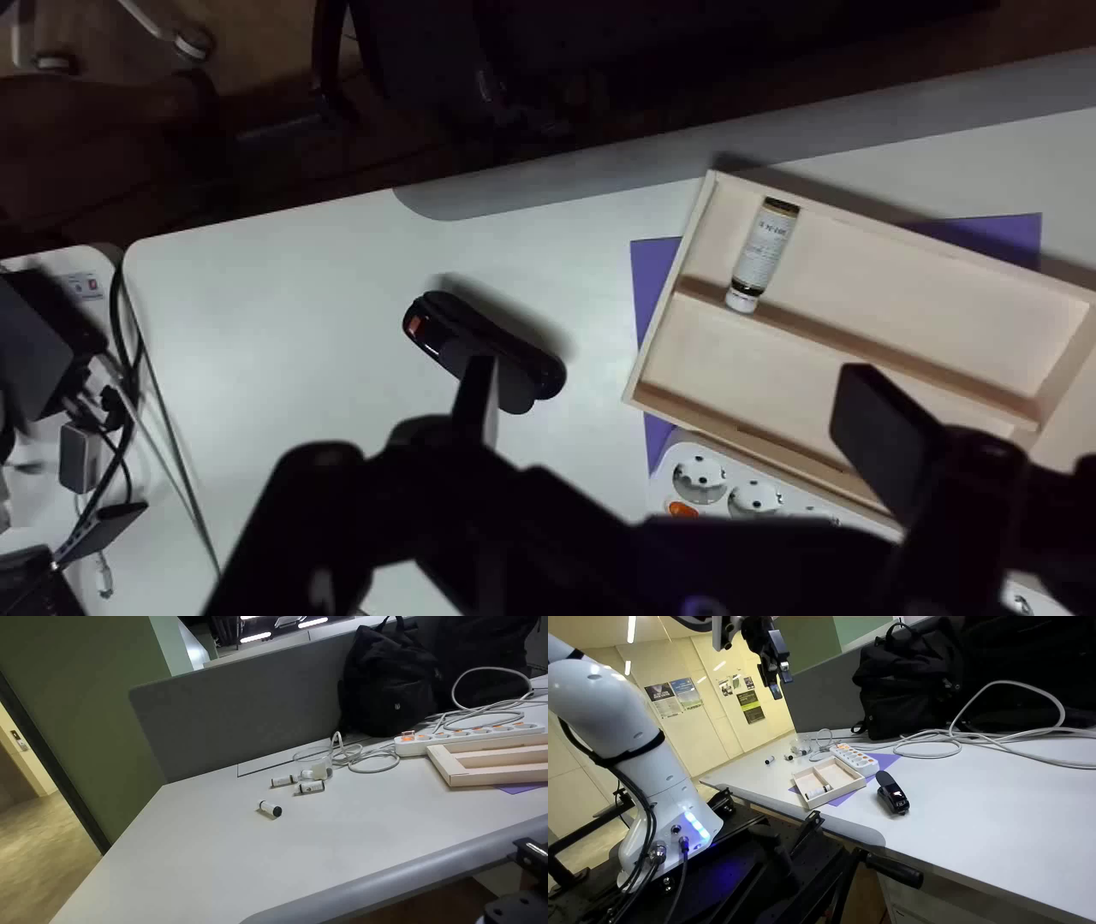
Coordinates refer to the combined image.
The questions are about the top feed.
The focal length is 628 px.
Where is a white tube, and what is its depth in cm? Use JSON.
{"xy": [765, 245], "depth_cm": 39.4}
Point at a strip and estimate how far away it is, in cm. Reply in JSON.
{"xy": [664, 496], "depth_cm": 47.7}
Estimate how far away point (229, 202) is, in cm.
147.1
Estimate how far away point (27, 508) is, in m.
0.725
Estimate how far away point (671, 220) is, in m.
0.443
